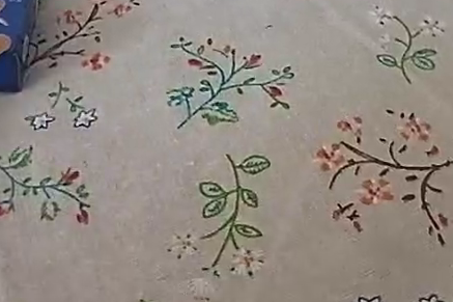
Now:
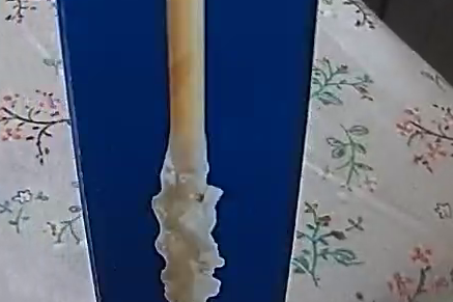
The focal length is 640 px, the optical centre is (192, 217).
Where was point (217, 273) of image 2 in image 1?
moved
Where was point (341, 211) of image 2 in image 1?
out of view
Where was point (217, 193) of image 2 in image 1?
moved
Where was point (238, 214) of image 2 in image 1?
moved
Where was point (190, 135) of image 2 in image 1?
moved
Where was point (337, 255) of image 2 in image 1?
out of view
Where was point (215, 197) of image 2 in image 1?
moved
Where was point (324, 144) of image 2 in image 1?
out of view
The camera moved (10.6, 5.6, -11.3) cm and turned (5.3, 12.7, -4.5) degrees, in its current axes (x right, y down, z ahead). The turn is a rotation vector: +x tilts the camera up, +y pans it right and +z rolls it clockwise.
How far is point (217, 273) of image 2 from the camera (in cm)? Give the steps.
Same point in image 1: it moved, so can't triangulate
Depth ≈ 8.0 cm
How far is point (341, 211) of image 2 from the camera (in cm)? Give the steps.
Same point in image 1: out of view, so can't triangulate
Depth ≈ 29.0 cm
